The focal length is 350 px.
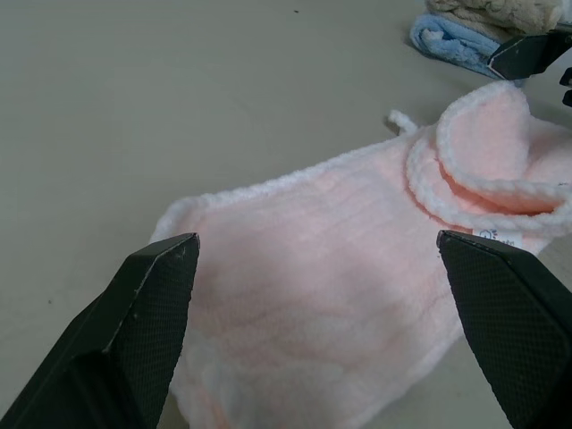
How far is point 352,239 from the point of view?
0.626 ft

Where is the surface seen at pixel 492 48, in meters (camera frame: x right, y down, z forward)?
(0.250, -0.203, 0.420)

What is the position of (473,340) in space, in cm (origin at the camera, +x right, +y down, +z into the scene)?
(4.5, 3.0, 8.4)

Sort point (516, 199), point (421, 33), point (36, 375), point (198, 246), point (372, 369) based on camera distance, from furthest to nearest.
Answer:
1. point (421, 33)
2. point (516, 199)
3. point (372, 369)
4. point (198, 246)
5. point (36, 375)

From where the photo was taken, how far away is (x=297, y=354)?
0.144 meters

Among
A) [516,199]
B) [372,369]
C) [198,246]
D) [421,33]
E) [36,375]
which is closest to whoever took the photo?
[36,375]

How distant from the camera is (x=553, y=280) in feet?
0.221

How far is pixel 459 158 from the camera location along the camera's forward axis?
0.230 meters

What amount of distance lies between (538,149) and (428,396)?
0.669ft

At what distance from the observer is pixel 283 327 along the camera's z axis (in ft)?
0.498

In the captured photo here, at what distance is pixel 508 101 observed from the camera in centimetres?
24.0

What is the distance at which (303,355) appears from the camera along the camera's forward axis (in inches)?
5.67

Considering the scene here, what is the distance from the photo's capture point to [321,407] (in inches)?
5.09

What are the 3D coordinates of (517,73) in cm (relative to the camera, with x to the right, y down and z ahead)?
(16.4, -10.1, 24.6)

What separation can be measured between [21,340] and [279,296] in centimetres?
10.4

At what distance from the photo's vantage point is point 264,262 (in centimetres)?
17.3

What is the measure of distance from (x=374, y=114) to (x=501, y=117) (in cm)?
10.3

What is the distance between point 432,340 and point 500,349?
9.5 cm

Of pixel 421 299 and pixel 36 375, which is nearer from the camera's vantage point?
pixel 36 375

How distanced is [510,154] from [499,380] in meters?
0.217

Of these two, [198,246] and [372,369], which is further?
[372,369]

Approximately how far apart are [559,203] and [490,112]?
83 millimetres

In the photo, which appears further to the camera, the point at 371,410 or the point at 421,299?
the point at 421,299
